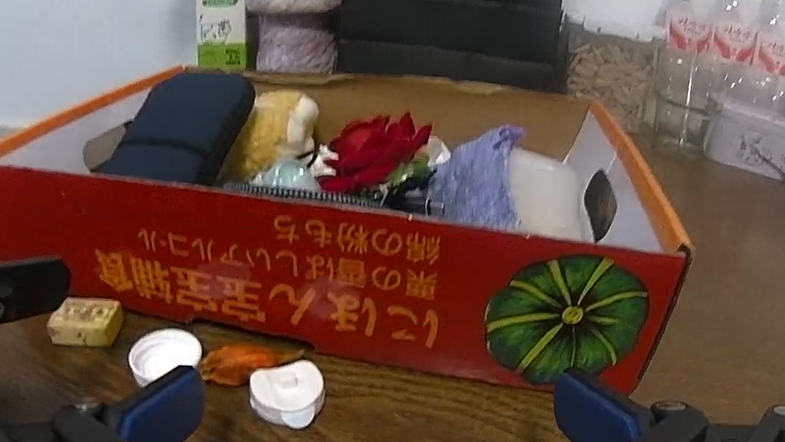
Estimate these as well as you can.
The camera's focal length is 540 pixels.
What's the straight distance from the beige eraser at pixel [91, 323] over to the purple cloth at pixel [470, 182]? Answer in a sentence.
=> As the crow flies, the beige eraser at pixel [91, 323] to the purple cloth at pixel [470, 182] is 191mm.
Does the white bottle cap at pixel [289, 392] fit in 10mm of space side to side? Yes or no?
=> no
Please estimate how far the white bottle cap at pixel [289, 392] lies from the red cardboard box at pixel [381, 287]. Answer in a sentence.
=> The straight-line distance between the white bottle cap at pixel [289, 392] and the red cardboard box at pixel [381, 287] is 51mm.
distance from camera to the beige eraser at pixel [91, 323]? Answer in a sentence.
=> Seen from the camera, the beige eraser at pixel [91, 323] lies at a depth of 212mm.
